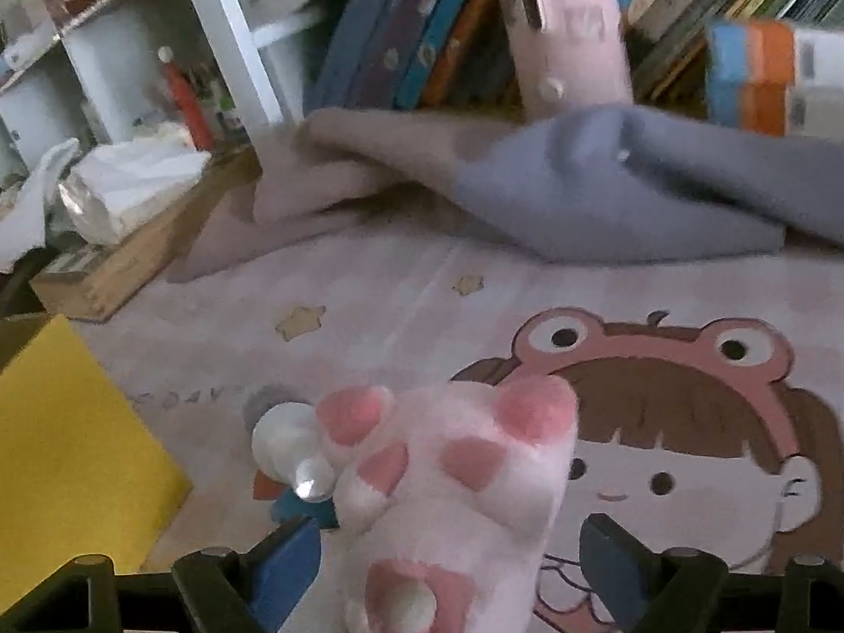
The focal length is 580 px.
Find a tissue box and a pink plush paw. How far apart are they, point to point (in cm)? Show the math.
Tissue box: pixel (90, 282), depth ≈ 44.0 cm
Pink plush paw: pixel (348, 414), depth ≈ 18.3 cm
Difference across the image ≈ 30.4 cm
Depth difference = 44.0 - 18.3 = 25.7 cm
Distance = √(difference across the image² + depth difference²) = √(30.4² + 25.7²) = 39.8 cm
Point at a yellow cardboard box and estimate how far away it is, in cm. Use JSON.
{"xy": [1, 460], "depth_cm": 17.9}
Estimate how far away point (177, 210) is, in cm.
50.4
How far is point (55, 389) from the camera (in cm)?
20.3
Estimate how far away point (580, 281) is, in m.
0.321
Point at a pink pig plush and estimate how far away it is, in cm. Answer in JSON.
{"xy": [451, 485], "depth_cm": 15.9}
